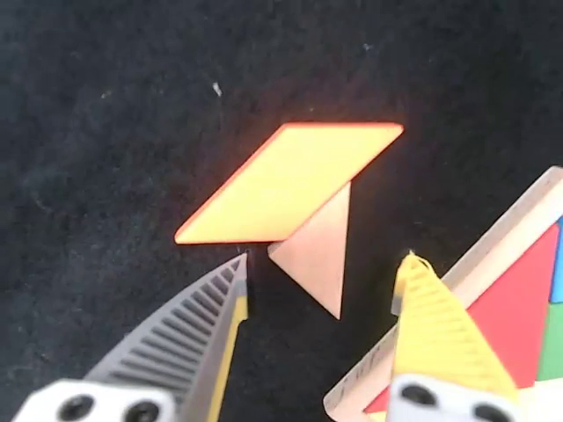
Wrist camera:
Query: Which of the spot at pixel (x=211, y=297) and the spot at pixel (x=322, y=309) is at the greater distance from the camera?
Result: spot at pixel (x=322, y=309)
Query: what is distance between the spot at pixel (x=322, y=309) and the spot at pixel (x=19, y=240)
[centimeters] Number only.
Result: 10.3
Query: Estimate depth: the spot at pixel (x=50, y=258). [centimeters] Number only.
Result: 12.9
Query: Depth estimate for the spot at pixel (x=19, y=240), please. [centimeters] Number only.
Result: 12.7
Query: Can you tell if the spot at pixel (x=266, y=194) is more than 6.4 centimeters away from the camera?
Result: Yes
